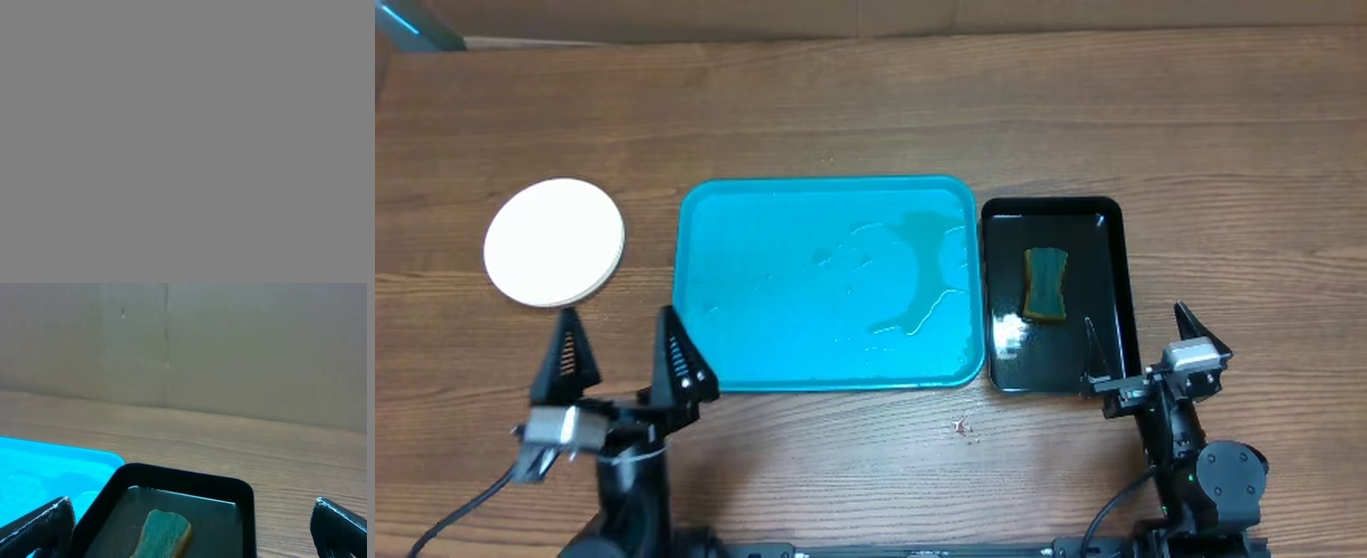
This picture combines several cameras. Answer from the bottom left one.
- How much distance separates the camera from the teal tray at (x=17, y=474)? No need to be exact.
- 15 in or so.
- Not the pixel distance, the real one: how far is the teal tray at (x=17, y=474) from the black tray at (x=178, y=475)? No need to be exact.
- It comes to 10 in.
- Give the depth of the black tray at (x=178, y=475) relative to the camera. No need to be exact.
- Its depth is about 14 in.
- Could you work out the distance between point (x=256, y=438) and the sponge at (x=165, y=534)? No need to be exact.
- It's about 13 in.
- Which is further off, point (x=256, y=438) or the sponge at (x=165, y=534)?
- It's point (x=256, y=438).
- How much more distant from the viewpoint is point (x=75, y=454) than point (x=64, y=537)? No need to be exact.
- Around 13 in, I think.
